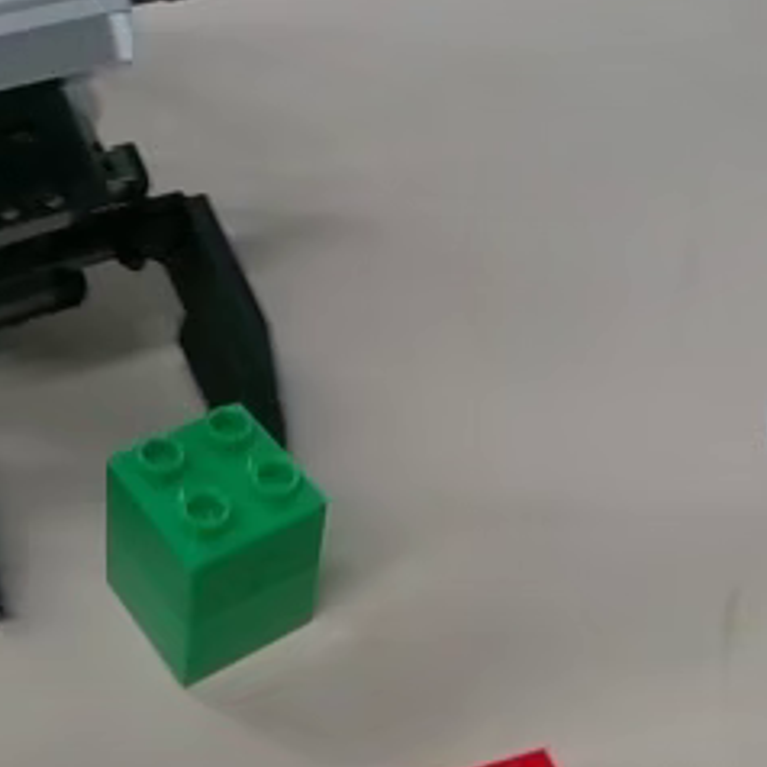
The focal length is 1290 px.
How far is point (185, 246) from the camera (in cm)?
29.7
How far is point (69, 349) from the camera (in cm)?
30.8
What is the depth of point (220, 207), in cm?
35.5
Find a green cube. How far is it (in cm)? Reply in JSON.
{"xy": [217, 520], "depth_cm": 22.6}
